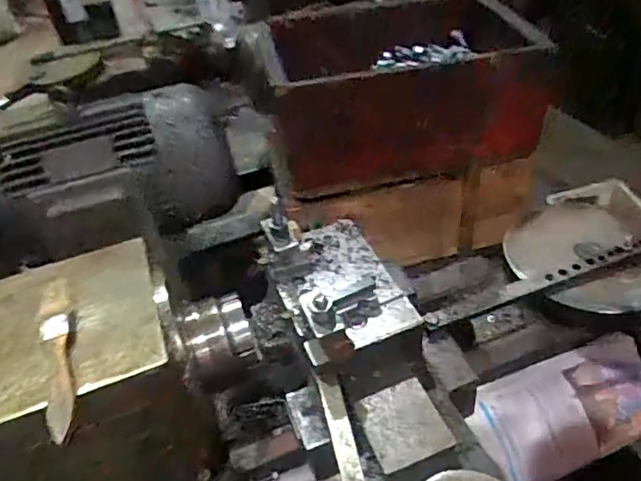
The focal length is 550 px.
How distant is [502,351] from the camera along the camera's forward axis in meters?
0.581

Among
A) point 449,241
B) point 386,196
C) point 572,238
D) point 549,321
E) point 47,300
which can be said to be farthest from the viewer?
point 449,241

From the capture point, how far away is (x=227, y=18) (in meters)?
1.558

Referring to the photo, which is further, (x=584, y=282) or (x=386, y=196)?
(x=386, y=196)

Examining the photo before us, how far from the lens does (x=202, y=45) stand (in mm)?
1256

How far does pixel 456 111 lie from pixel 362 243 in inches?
9.37

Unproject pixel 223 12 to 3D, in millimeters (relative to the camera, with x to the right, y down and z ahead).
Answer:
(-262, -617, 1524)

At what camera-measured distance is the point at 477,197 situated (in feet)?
2.617

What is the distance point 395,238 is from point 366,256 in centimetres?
24.9

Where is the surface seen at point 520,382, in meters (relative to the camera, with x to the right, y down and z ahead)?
(0.235, 0.166, 0.633)

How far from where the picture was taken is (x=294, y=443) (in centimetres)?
52.5

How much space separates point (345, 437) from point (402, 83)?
411 millimetres

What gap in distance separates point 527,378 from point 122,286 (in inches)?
18.08

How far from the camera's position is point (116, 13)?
2.603 meters

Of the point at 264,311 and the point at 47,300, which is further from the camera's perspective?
the point at 264,311

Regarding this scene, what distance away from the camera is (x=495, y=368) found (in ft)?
1.901

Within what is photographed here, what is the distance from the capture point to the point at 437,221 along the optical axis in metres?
0.821

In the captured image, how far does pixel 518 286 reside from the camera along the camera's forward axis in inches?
23.66

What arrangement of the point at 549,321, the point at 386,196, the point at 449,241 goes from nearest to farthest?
the point at 549,321 < the point at 386,196 < the point at 449,241

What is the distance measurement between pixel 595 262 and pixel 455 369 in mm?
222

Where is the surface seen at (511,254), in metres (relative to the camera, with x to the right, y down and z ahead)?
(0.231, 0.017, 0.658)

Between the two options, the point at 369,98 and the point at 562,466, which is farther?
the point at 369,98

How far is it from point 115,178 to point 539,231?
0.526 metres
